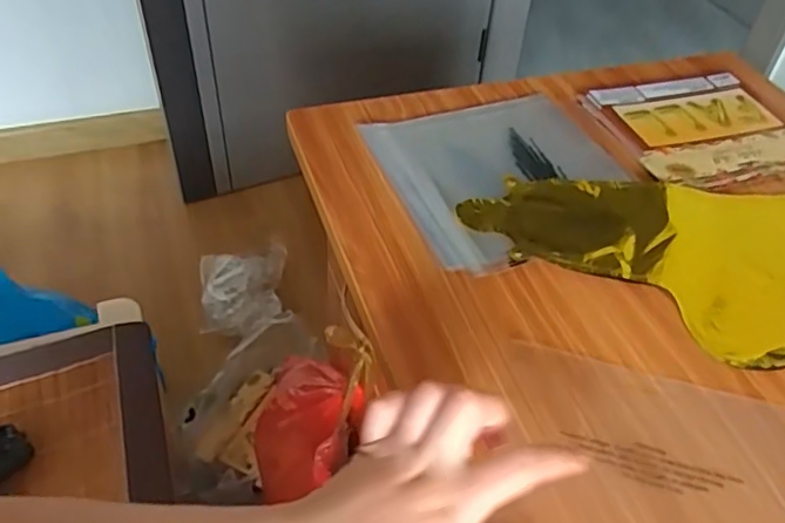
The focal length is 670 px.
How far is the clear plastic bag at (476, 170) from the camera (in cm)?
60.4
